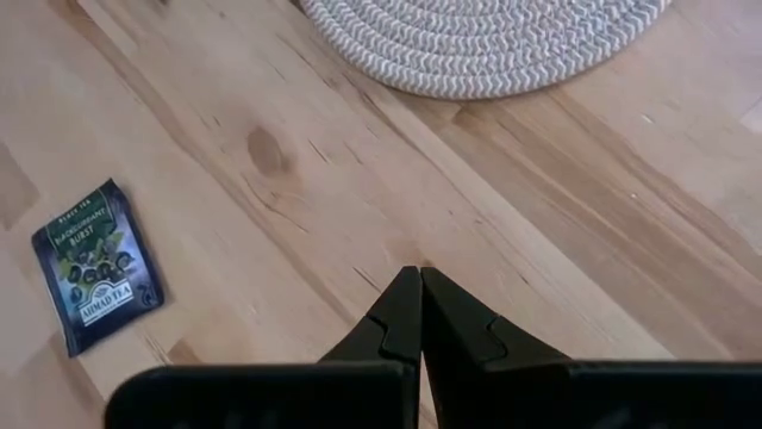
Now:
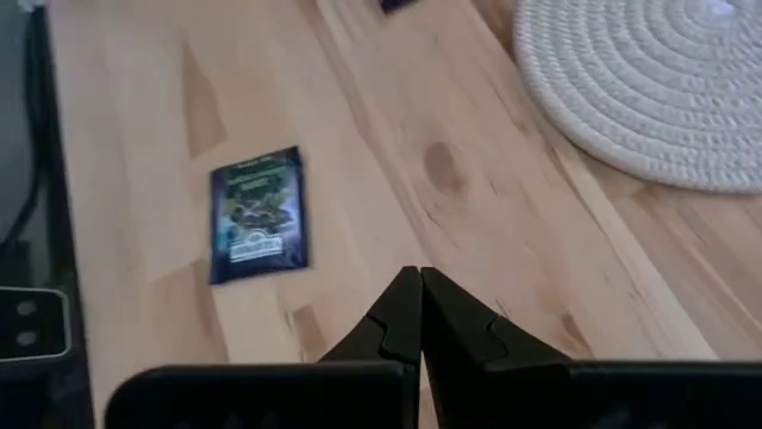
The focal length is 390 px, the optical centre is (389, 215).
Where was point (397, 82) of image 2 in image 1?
[196, 74]
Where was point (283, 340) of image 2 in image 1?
hidden
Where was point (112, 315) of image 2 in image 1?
out of view
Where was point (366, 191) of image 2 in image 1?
[200, 202]
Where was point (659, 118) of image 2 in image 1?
[454, 32]
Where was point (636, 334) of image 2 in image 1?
[488, 255]
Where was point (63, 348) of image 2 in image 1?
out of view
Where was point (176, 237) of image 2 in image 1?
[20, 321]
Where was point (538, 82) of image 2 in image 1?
[332, 30]
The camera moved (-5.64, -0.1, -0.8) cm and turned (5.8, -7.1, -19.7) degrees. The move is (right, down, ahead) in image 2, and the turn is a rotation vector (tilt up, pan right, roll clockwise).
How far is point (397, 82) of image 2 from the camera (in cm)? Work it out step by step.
Same point in image 1: (196, 74)
Lens distortion: small
Corrected for the turn = (196, 74) rotated by (-5.8, 7.1, 19.7) degrees = (304, 78)
Shift in x = 304 − 397 = -93 px
Pixels from centre = 304 − 389 = -85 px
Depth = (focal length × move right − pixels from centre × move ahead) / shift = (390 × (-5.64) − (-85) × (-0.8)) / (-93) = (-2199.6 − 68) / (-93) = -2267.6 / (-93) = 24.4 cm
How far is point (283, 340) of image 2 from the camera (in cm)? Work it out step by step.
Same point in image 1: hidden, so can't triangulate
Depth by eye ≈ 20.7 cm
